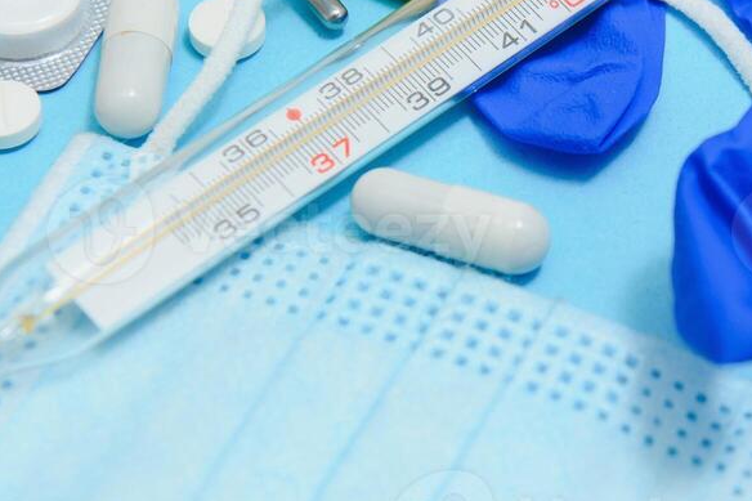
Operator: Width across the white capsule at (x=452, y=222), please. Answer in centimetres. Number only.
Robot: 0.7
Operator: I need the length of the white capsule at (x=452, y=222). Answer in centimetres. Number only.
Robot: 2.1
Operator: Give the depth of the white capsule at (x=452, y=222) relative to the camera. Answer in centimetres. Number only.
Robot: 25.9
